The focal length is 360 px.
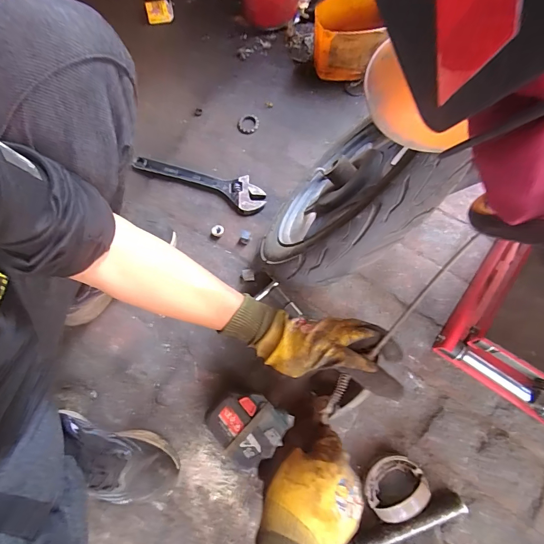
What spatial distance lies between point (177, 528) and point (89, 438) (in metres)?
0.21

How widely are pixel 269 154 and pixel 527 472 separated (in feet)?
2.42

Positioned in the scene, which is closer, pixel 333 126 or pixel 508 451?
pixel 508 451

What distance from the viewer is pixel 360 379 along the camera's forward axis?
397 mm

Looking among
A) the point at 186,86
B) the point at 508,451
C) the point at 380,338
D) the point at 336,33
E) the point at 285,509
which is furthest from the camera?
the point at 186,86

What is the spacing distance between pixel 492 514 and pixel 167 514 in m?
0.53

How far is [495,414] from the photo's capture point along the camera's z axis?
61.8 centimetres

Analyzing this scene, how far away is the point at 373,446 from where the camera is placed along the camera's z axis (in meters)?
0.61

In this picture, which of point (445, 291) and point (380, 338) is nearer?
point (380, 338)

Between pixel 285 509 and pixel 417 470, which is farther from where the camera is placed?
pixel 417 470

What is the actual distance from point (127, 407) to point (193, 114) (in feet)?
2.01

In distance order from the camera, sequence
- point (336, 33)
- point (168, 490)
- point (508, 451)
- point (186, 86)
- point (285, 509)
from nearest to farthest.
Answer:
point (285, 509), point (168, 490), point (508, 451), point (336, 33), point (186, 86)

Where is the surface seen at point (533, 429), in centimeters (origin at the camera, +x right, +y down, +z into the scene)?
(44.4, 27.0, 60.8)

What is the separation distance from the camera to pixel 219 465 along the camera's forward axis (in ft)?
1.94

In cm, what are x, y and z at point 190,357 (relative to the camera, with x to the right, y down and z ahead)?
(-15.0, 15.7, 64.0)

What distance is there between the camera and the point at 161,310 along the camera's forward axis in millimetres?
411

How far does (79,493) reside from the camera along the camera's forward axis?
0.42 m

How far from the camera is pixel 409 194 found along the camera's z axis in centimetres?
37.5

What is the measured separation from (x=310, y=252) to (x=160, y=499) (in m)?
0.48

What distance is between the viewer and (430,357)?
0.64m

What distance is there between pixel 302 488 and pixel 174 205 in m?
0.58

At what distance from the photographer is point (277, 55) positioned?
0.84m

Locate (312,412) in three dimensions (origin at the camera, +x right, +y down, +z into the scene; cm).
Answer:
(4.2, 15.1, 37.5)
